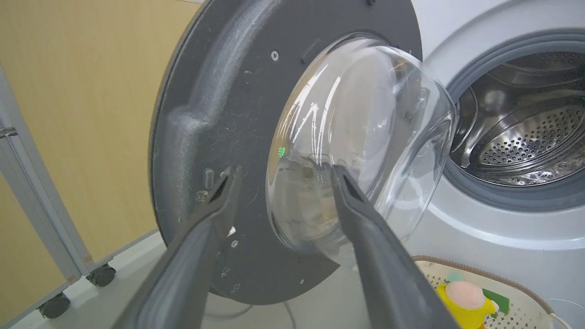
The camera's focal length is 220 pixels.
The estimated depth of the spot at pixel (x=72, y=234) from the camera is 547 millimetres.
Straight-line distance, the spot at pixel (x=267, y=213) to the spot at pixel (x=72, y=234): 632 millimetres.
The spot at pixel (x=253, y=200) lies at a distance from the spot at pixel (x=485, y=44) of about 483 millimetres.
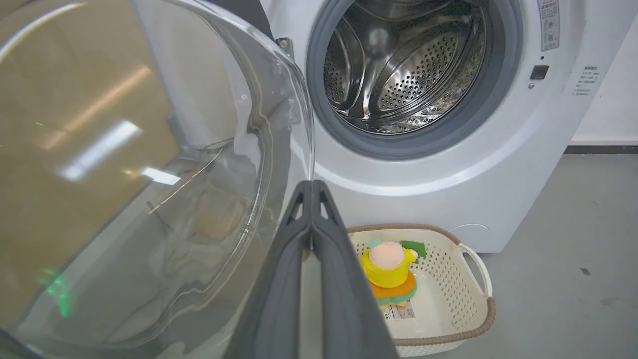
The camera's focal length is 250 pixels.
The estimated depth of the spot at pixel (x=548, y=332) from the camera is 484 millimetres.
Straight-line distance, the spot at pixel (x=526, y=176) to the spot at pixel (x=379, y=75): 472 millimetres.
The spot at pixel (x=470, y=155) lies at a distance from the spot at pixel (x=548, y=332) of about 419 millimetres.
